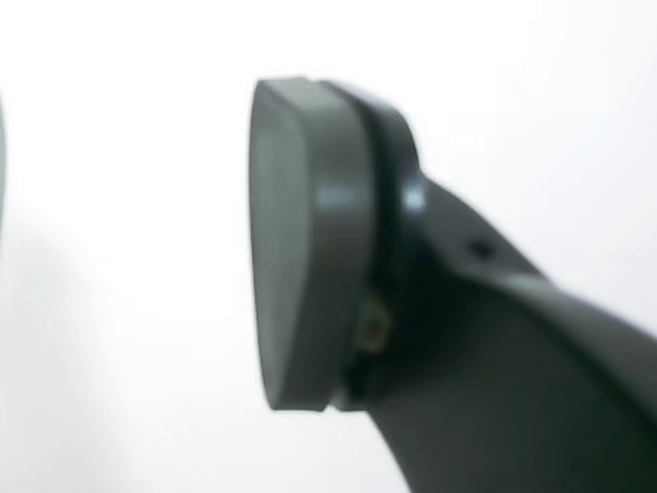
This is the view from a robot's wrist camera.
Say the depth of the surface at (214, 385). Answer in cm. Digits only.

21.0

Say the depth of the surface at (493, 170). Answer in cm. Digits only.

22.7

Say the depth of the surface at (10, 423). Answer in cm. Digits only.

20.9

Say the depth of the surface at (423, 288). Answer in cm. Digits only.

8.7

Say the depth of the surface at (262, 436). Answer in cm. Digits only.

20.4

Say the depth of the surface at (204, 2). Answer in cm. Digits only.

26.5

